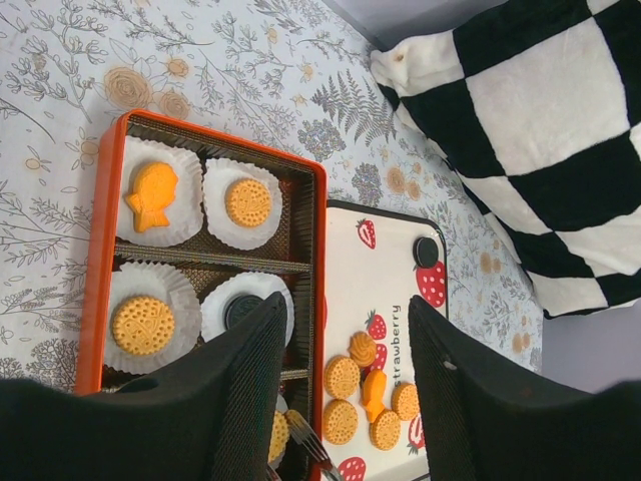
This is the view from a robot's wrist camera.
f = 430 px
In this picture, how far from the camera is the spot at (171,377), in cm? Tell me briefly. -> 8.0 cm.
What's the distance to the spot at (154,234) from the camera position, in cm? Tell me briefly. -> Estimated at 38.1 cm.
What's the range from the camera to the spot at (327,330), in cm? Tell me briefly. -> 49.7 cm, roughly.
camera distance: the spot at (287,50) less than the spot at (143,200)? (Y/N) -> N
How far are the spot at (143,200) and the spot at (171,377) from each other, in cm? Tell me briefly. -> About 32.0 cm, straight-line.
which is deeper the spot at (538,228) or the spot at (143,188)
Tell me briefly. -> Probably the spot at (538,228).
How far are the spot at (143,188) and the spot at (327,330) from each other, in cm? Answer in a sentence. -> It comes to 24.7 cm.
Checking: how far is the spot at (154,234) from the spot at (538,228), in cm? Answer in a sentence. -> The distance is about 56.2 cm.
